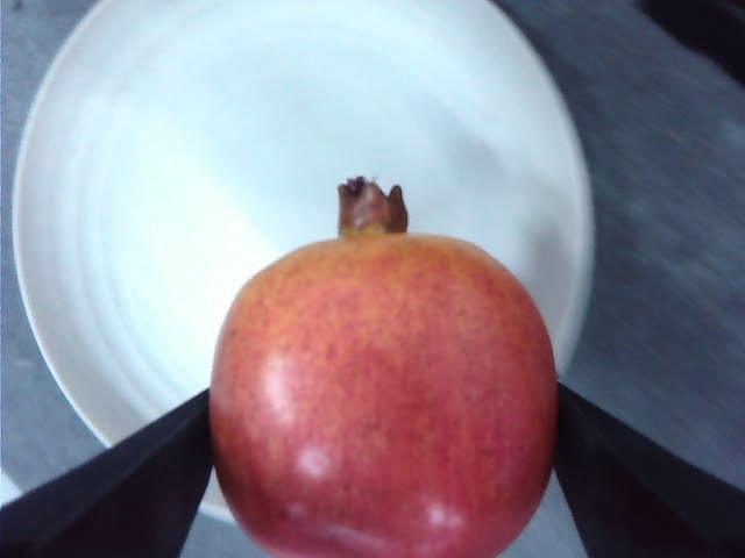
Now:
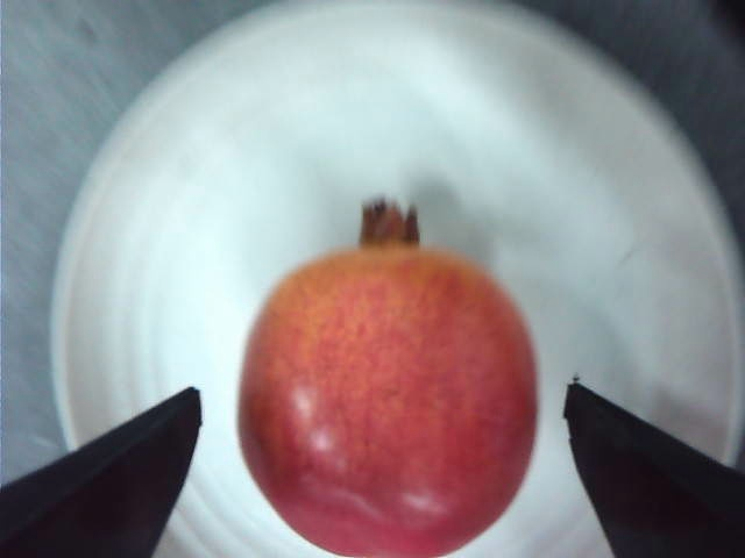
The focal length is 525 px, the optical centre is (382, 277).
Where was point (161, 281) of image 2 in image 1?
[105, 207]
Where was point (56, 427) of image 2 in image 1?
[35, 352]
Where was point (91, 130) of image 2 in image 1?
[30, 86]
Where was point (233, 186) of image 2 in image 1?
[154, 115]
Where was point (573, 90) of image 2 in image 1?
out of view
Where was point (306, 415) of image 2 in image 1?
moved
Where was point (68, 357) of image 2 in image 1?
[31, 276]
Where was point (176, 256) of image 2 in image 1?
[114, 183]
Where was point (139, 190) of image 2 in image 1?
[75, 130]
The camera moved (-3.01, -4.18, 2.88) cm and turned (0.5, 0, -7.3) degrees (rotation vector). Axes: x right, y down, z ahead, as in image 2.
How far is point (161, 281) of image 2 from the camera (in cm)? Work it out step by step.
In image 1: (105, 207)
Lens distortion: small
Without the rotation = (105, 207) rotated by (-0.5, 0, 7.3) degrees = (116, 177)
Shift in y = 177 - 281 = -104 px
Pixels from centre = 177 - 277 = -100 px
Depth = (focal length × move down - pixels from centre × move ahead) / shift = (525 × (-4.18) - (-100) × 2.88) / (-104) = (-2194.5 - (-288)) / (-104) = -1906.5 / (-104) = 18.3 cm
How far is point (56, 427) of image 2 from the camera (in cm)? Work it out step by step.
In image 1: (35, 352)
Lens distortion: small
Without the rotation = (35, 352) rotated by (-0.5, 0, 7.3) degrees = (28, 312)
Shift in y = 312 - 427 = -115 px
Pixels from centre = 312 - 277 = 35 px
Depth = (focal length × move down - pixels from centre × move ahead) / shift = (525 × (-4.18) - 35 × 2.88) / (-115) = (-2194.5 - 100.8) / (-115) = -2295.3 / (-115) = 20.0 cm
